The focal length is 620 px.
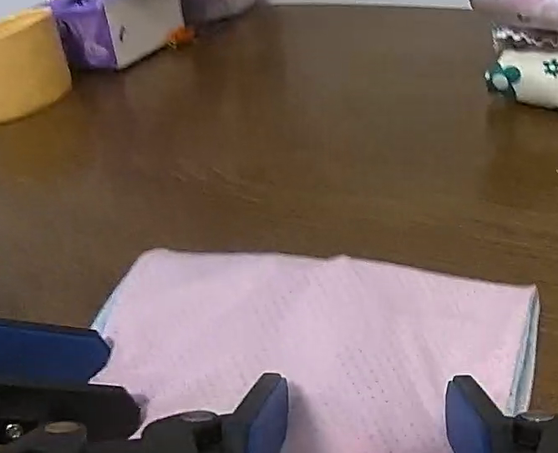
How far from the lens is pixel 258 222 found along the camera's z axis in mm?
311

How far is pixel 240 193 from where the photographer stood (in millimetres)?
338

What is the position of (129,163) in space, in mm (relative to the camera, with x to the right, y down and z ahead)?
(-97, -41, 397)

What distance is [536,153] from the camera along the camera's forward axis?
32.3 centimetres

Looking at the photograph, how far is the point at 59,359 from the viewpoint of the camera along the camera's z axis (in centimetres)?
20.2

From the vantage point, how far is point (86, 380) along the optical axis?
0.208 meters

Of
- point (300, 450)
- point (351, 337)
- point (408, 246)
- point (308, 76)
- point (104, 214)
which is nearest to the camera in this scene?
point (300, 450)

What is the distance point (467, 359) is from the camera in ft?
0.507

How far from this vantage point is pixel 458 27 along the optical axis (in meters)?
0.527

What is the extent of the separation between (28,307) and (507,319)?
221 mm

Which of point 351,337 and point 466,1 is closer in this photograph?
point 351,337

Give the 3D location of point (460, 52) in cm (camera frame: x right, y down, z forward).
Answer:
(14.2, -13.9, 46.9)

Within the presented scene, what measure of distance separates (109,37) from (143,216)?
0.930ft

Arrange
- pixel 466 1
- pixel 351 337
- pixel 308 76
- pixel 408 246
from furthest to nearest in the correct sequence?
pixel 466 1 > pixel 308 76 > pixel 408 246 > pixel 351 337

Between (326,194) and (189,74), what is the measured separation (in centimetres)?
25.7

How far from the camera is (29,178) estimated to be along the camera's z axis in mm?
409

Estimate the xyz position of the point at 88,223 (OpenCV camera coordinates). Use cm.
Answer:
(-10.8, -0.2, 34.1)

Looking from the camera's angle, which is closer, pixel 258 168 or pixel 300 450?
pixel 300 450

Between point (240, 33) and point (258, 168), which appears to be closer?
point (258, 168)

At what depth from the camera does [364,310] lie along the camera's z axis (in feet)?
0.614

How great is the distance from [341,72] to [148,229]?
221 millimetres

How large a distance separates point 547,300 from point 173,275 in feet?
0.477

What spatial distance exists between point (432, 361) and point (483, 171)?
0.185 m
